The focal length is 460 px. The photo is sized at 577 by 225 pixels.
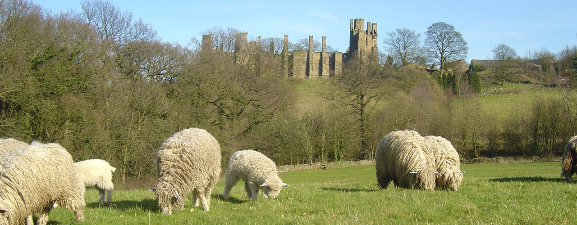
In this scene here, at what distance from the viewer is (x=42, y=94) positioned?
26.1m

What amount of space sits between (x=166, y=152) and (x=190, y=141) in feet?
1.97

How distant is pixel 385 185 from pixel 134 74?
27988 mm

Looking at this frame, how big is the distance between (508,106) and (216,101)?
147ft

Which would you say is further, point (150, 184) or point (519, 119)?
point (519, 119)

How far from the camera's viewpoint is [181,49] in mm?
42562

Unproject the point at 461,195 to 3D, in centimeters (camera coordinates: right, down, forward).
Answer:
(383, 184, 1016)

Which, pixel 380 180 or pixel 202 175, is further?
pixel 380 180

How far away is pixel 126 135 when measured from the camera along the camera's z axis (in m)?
30.3

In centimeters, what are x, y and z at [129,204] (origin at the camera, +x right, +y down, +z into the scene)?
(-372, 217, 1075)

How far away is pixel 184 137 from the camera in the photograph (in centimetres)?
1009

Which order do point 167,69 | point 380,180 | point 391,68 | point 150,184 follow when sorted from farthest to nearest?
point 391,68 → point 167,69 → point 150,184 → point 380,180

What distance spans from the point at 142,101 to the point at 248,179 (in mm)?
22688

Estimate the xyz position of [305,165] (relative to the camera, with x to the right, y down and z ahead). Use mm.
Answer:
(1740, 5311, 46094)

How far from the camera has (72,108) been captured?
90.7ft

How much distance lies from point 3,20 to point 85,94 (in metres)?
6.65

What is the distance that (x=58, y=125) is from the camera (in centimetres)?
2758

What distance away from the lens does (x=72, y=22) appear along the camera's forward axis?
30469 millimetres

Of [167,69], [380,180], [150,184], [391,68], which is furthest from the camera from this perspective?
[391,68]

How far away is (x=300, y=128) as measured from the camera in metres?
47.4

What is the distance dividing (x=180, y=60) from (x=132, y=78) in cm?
532

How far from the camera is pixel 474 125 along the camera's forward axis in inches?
2009

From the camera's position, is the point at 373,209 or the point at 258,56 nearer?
the point at 373,209
